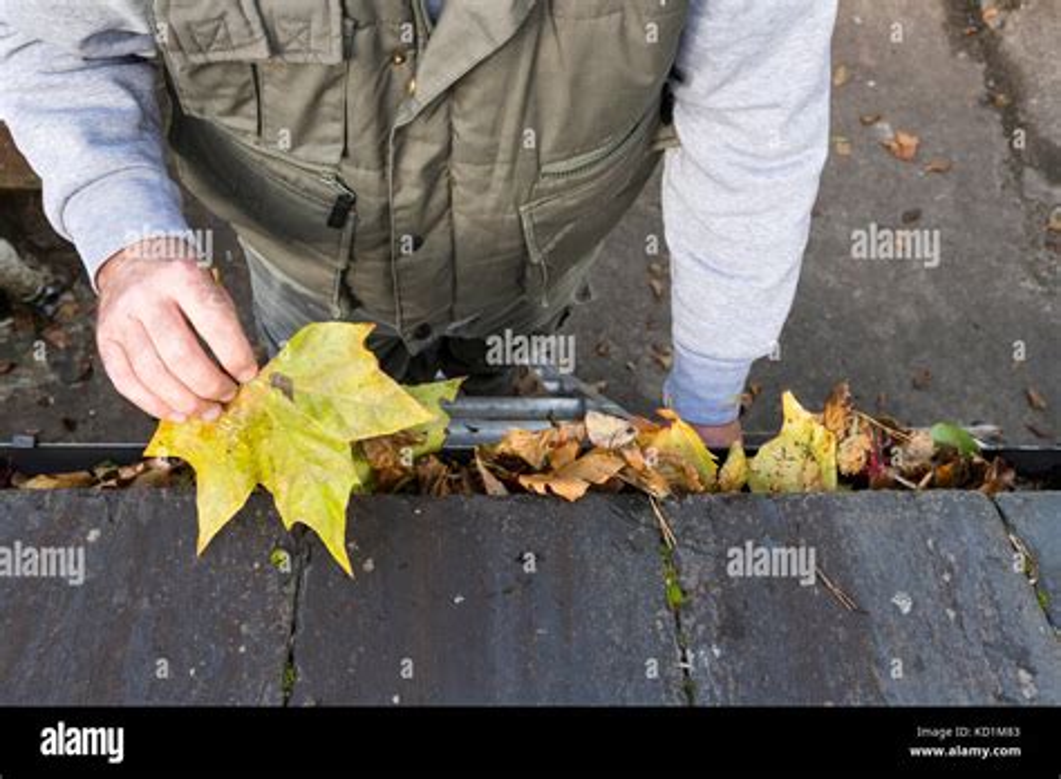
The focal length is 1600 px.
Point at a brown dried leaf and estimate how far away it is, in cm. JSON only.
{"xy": [576, 475], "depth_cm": 118.0}
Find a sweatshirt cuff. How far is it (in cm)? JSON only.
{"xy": [121, 216], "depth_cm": 124.8}
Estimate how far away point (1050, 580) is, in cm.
114.6
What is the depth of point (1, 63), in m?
1.285
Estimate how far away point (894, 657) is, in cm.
110.5
